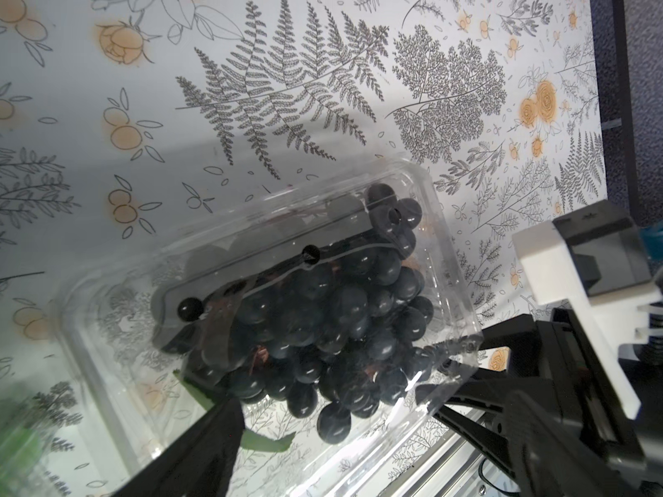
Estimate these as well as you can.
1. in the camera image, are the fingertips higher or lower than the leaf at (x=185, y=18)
lower
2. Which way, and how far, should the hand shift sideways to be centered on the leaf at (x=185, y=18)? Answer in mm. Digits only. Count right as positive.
-103
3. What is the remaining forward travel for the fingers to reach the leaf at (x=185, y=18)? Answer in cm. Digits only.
13.0
